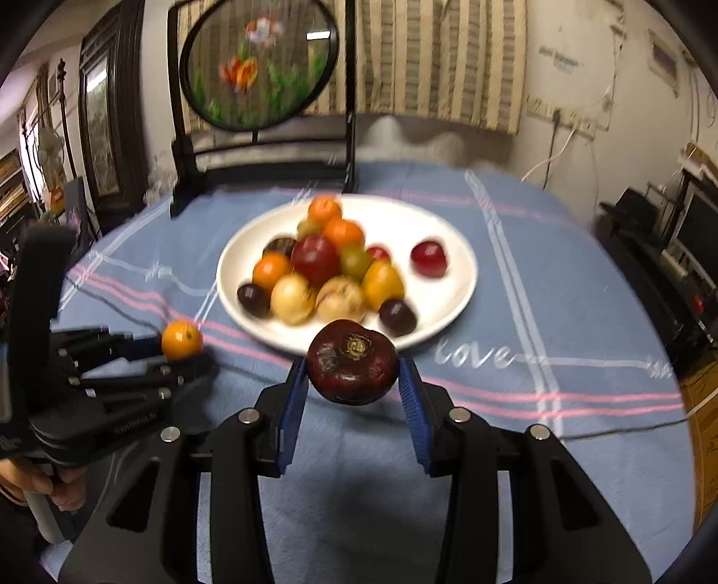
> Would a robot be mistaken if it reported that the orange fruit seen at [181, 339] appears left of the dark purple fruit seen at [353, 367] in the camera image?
no
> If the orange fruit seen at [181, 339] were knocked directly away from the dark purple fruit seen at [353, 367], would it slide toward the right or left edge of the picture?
left
